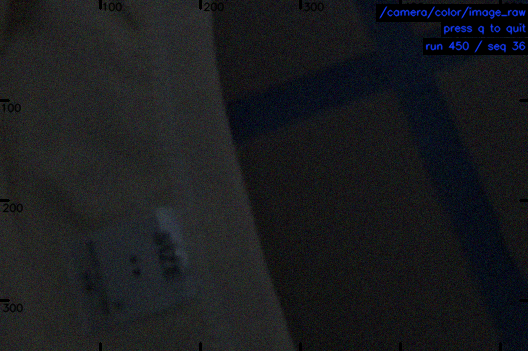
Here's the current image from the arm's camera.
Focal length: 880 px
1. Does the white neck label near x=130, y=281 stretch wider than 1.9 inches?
No.
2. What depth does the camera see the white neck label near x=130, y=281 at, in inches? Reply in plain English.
The estimated depth of the white neck label near x=130, y=281 from the camera is 7.1 inches.
